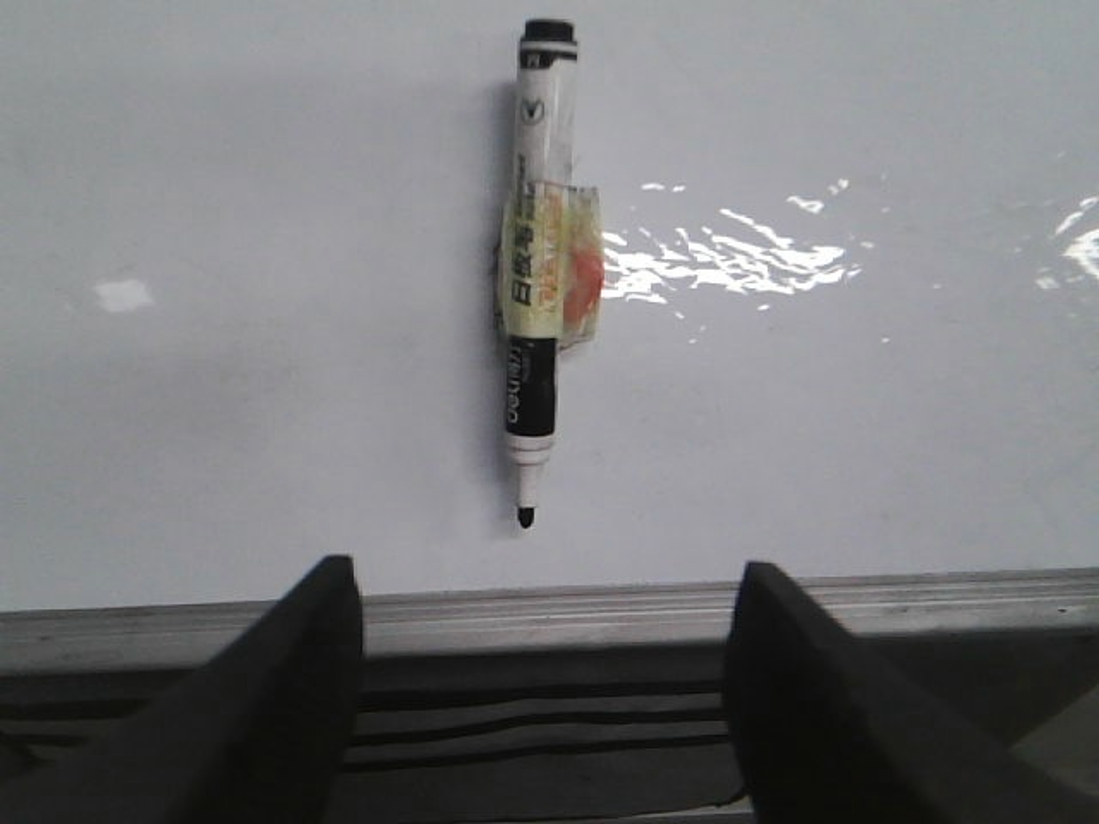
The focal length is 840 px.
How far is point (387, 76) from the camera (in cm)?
23.2
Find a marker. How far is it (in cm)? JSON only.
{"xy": [534, 256], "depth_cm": 21.8}
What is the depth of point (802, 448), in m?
0.26
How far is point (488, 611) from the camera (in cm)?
26.1
